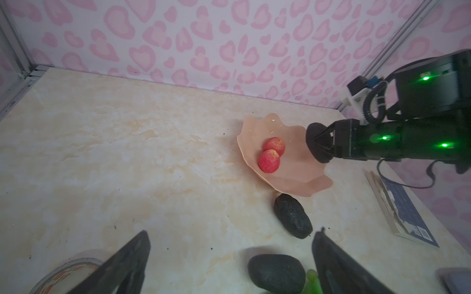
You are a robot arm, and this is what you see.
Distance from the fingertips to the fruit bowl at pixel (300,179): 0.38 m.
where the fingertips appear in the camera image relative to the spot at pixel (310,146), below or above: Below.
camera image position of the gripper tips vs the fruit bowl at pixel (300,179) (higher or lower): Lower.
